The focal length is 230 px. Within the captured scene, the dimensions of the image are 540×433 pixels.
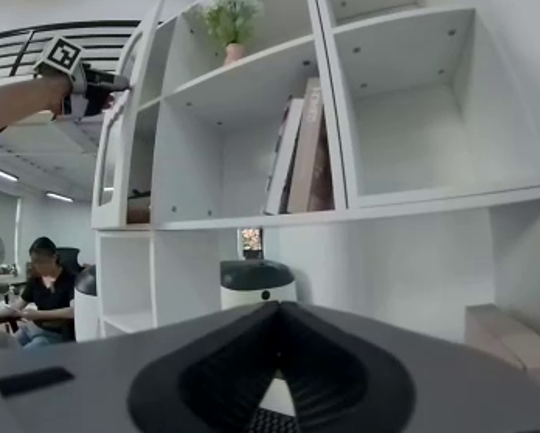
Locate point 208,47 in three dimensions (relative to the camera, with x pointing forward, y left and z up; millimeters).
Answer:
(645, 212, 555)

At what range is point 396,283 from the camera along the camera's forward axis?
752 mm

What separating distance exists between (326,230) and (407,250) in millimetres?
588

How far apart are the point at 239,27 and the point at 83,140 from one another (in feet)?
10.551

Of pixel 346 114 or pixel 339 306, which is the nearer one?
pixel 346 114

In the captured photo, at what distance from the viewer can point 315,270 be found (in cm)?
140.9

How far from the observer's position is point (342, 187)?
0.310 m

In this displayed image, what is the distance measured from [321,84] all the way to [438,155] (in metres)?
0.331

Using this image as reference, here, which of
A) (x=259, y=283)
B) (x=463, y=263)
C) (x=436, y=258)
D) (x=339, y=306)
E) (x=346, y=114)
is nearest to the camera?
(x=346, y=114)

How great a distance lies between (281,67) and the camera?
413 millimetres

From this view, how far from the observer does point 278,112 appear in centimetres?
60.1

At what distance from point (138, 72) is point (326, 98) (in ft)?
1.412

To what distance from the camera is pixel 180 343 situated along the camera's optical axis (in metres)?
0.074

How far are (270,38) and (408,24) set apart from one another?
507mm

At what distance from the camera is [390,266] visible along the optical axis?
78.9 centimetres

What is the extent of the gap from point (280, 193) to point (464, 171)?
16.33 inches

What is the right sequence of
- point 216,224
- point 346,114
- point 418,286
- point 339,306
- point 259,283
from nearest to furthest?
1. point 346,114
2. point 216,224
3. point 418,286
4. point 339,306
5. point 259,283

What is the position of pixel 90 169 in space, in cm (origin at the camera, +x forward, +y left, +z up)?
(357.0, 321.1, 74.5)

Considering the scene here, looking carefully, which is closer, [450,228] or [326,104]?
[326,104]

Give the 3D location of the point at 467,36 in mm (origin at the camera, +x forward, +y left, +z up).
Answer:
(264, -360, 316)

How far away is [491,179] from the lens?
33.1 centimetres

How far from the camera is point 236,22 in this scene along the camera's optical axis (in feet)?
1.548

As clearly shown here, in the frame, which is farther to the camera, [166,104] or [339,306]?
[339,306]
